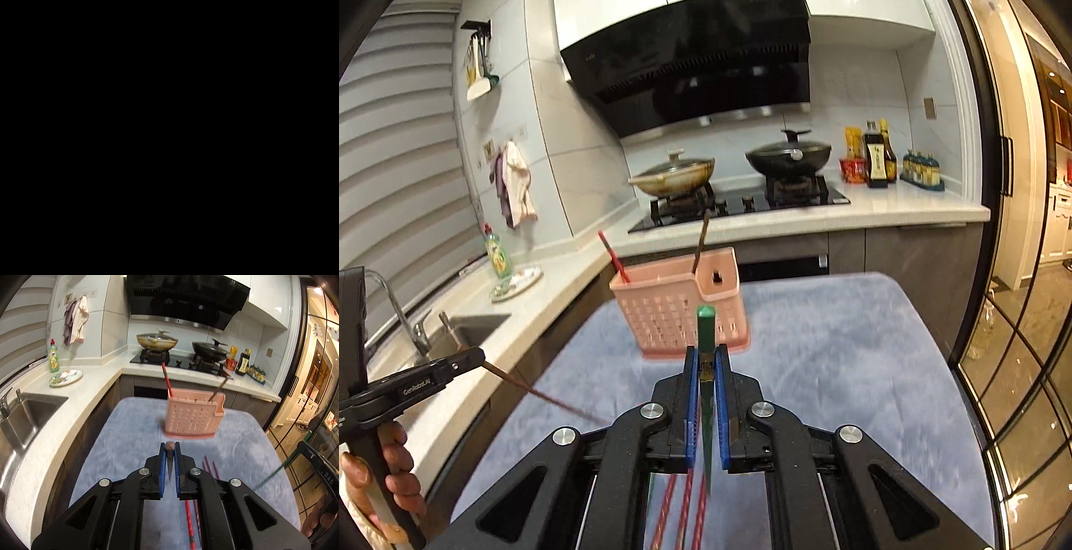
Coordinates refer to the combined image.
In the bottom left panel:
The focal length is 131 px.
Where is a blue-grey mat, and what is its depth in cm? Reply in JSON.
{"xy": [131, 444], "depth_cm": 37.2}
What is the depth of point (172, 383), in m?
0.791
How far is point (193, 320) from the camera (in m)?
0.952
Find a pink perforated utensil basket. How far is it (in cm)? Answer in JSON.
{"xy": [191, 416], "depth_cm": 37.3}
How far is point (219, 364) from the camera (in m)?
1.062
